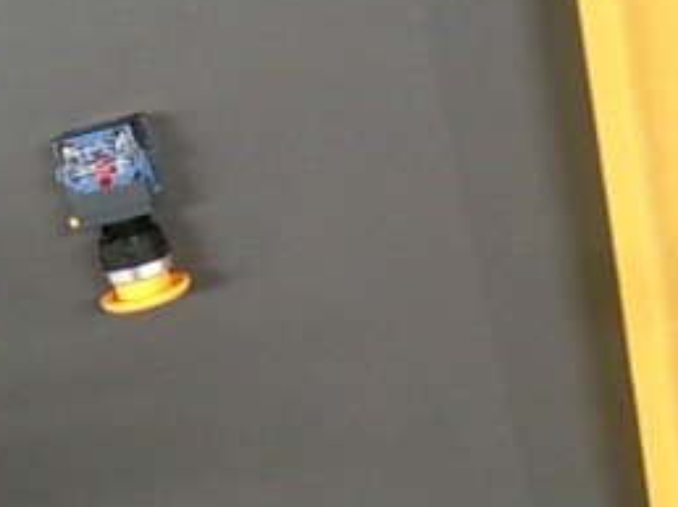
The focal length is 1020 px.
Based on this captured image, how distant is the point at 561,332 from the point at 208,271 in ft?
0.526

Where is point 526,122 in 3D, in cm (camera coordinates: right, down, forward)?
(7.8, -5.5, 43.5)

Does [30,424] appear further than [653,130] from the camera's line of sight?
Yes

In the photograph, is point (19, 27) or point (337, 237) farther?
point (337, 237)

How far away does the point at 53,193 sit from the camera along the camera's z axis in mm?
436

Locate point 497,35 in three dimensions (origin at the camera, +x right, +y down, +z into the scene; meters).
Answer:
(0.065, -0.090, 0.423)

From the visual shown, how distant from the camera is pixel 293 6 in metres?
0.417

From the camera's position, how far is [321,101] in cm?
42.9

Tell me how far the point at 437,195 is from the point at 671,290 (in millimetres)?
112

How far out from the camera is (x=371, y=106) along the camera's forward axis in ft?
1.414

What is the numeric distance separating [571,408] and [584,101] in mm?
142

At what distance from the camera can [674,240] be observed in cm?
45.0

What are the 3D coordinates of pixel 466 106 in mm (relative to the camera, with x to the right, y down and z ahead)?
(53, -62, 432)

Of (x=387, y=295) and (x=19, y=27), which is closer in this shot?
(x=19, y=27)

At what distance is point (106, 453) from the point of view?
47.5 cm

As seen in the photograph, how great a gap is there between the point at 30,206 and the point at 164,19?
101 mm

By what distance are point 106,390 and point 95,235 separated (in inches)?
2.95

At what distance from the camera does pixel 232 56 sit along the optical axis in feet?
1.385

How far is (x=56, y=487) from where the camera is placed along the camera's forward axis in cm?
48.0

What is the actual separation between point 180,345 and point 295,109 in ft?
0.394

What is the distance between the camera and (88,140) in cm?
40.5
